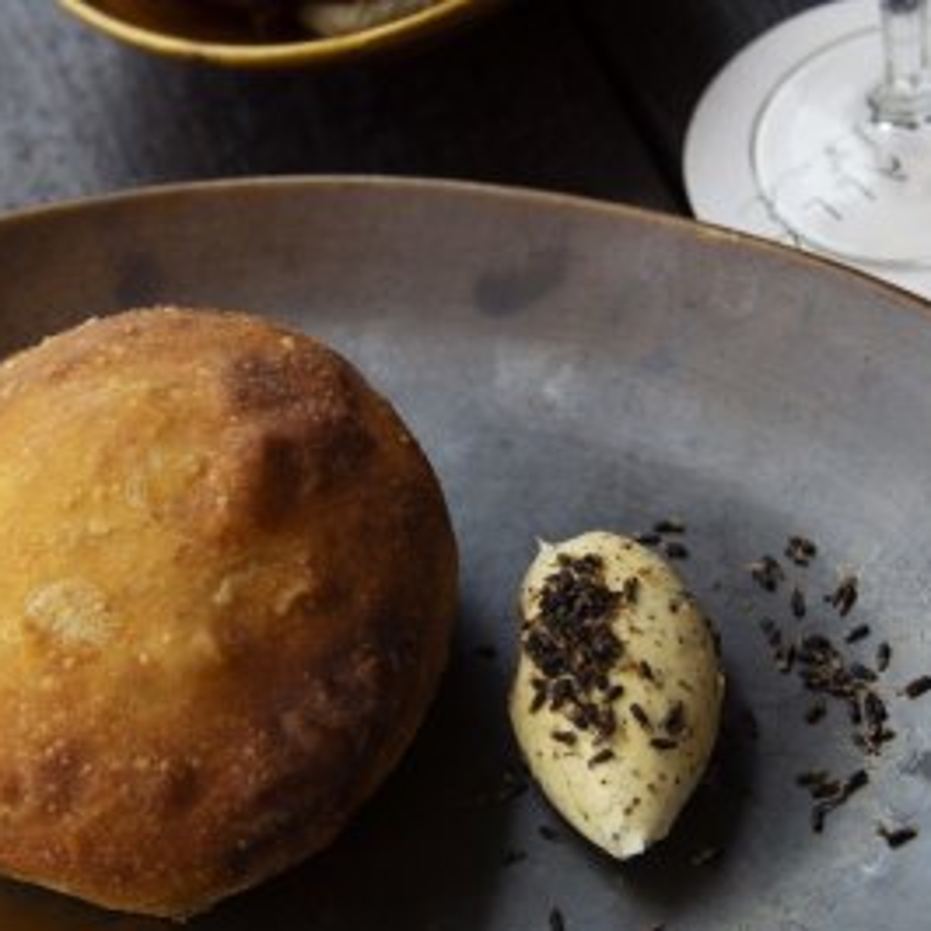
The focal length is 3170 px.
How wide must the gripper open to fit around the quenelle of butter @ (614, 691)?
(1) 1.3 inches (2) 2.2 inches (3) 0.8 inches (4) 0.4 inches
1
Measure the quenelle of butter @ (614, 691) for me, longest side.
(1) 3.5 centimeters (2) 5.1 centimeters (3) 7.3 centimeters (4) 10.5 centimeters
2
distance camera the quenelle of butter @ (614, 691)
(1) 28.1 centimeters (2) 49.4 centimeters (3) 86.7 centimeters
2
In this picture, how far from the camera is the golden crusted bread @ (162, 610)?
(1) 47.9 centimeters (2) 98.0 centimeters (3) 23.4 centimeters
1
